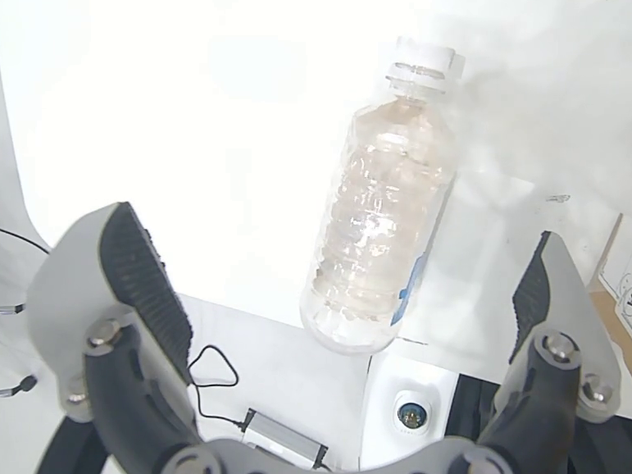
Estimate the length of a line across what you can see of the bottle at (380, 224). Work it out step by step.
Actual size ≈ 17.3 cm
Edge pixels: (344, 353), (432, 45)
Apparent size = √((432 − 344)² + (353 − 45)²) = 320 px
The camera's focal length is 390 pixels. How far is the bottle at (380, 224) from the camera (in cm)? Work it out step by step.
Distance = focal length × actual size / apparent size = 390 × 17.3 / 320 = 21.1 cm
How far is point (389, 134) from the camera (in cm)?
19.4
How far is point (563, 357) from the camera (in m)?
0.083
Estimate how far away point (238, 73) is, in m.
0.256
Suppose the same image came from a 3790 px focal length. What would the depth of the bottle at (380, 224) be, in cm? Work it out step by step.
Distance = focal length × actual size / apparent size = 3790 × 17.3 / 320 = 204.9 cm
